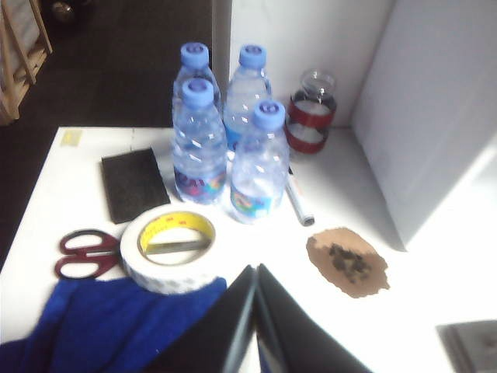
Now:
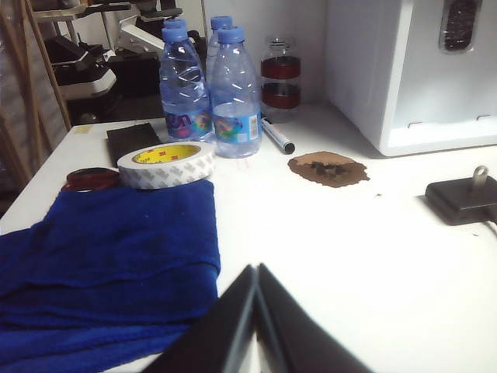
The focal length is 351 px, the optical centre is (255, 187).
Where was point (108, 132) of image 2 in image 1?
[103, 159]
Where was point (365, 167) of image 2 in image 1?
[386, 265]
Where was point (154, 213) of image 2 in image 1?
[165, 337]
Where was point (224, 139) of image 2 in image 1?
[240, 210]
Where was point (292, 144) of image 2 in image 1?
[313, 219]
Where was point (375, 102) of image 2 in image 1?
[414, 202]
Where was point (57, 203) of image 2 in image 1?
[55, 299]
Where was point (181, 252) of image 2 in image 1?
out of view
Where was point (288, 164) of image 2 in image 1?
[306, 246]
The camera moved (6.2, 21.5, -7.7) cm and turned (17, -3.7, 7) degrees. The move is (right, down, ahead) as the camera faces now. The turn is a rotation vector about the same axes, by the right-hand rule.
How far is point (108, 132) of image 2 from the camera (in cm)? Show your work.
In image 1: (103, 159)
Lens distortion: small
With the camera's turn undone = (103, 159) rotated by (-17, 3.7, -7) degrees = (130, 281)
Shift in y = 281 - 132 = 149 px
Pixels from centre = 281 - 187 = 94 px
Depth = (focal length * move down - pixels from centre * move ahead) / shift = (351 * 21.5 - 94 * (-7.7)) / 149 = (7546.5 - (-723.8)) / 149 = 8270.3 / 149 = 55.5 cm
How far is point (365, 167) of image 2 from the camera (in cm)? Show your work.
In image 1: (386, 265)
Lens distortion: small
With the camera's turn undone = (386, 265) rotated by (-17, 3.7, -7) degrees = (447, 368)
Shift in y = 368 - 167 = 201 px
Pixels from centre = 368 - 187 = 181 px
Depth = (focal length * move down - pixels from centre * move ahead) / shift = (351 * 21.5 - 181 * (-7.7)) / 201 = (7546.5 - (-1393.7)) / 201 = 8940.2 / 201 = 44.5 cm
